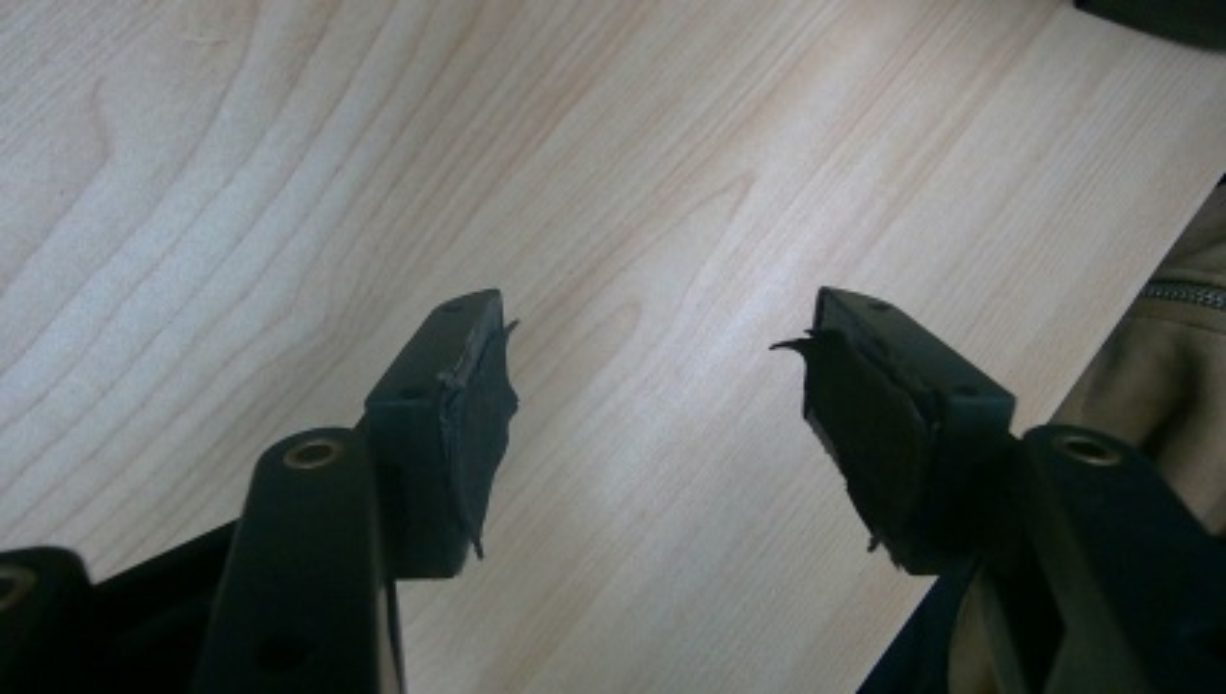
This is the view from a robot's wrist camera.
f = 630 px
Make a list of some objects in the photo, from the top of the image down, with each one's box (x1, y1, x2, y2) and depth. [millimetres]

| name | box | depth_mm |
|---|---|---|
| black plastic object | [775, 289, 1015, 575] | 92 |
| black plastic object | [359, 289, 518, 578] | 90 |

